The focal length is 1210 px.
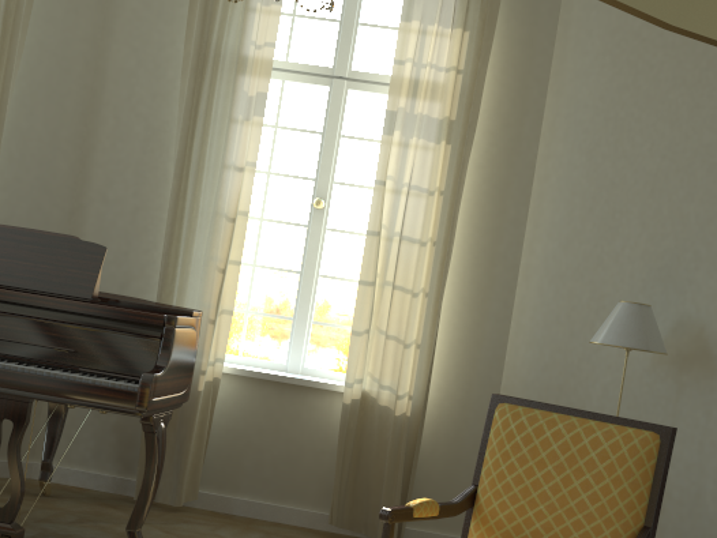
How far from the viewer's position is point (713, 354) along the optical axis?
5.93 metres

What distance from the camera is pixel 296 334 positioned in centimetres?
740

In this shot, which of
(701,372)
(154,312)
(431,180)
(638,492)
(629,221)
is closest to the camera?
(638,492)

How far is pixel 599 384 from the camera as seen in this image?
21.1 feet

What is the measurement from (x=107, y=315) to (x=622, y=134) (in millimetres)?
2997

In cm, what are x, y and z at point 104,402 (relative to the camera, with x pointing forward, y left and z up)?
(500, 106, -56)

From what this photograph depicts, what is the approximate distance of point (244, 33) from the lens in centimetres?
705

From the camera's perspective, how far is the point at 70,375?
16.5 feet

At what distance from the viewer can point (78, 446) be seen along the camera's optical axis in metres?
7.21

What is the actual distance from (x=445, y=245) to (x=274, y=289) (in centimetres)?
117

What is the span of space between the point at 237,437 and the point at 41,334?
2.10 meters

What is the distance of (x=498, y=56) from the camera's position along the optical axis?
7077mm

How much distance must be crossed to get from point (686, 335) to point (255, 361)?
267 centimetres

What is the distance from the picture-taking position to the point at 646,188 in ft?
21.0

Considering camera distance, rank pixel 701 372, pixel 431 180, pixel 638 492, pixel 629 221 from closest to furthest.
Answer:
pixel 638 492, pixel 701 372, pixel 629 221, pixel 431 180

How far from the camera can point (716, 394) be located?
588 cm

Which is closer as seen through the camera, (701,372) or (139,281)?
(701,372)

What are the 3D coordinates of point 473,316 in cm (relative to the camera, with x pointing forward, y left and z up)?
(702, -67, -28)

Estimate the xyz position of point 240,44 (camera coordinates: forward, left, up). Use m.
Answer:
(7.02, 0.68, 1.30)

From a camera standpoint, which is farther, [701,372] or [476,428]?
[476,428]

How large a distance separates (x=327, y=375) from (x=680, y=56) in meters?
2.76

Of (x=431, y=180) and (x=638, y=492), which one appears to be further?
(x=431, y=180)

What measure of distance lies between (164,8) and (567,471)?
441cm
